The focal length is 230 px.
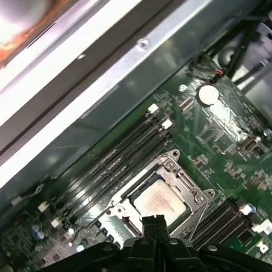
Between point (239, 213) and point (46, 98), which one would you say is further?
point (239, 213)

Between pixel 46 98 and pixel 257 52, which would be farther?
pixel 257 52

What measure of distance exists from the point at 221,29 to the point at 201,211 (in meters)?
0.188

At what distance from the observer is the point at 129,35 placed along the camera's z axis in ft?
0.289

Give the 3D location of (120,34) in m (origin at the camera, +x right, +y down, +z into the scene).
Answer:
(-0.006, -0.040, 0.088)

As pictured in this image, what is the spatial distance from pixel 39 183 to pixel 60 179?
27 millimetres

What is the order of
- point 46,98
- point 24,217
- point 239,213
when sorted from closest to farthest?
1. point 46,98
2. point 239,213
3. point 24,217

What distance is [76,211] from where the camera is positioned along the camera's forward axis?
0.237 m

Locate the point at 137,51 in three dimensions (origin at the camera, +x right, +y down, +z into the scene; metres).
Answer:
(0.001, -0.033, 0.089)

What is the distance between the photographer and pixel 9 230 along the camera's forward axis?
24.1 centimetres

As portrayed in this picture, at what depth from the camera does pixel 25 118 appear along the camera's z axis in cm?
8.9

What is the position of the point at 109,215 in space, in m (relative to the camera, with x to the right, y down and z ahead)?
(-0.028, 0.083, 0.237)

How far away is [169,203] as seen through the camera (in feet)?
0.745

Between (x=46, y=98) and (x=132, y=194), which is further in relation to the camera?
(x=132, y=194)

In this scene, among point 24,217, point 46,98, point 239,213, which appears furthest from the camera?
point 24,217

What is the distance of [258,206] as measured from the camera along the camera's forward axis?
0.231 meters

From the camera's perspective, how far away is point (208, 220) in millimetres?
229

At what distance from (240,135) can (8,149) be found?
0.216m

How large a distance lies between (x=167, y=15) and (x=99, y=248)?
0.101 meters

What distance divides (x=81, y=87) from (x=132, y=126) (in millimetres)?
148

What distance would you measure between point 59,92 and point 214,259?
0.330 feet

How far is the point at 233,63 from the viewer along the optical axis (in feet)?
0.802

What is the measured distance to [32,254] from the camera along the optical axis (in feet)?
0.787
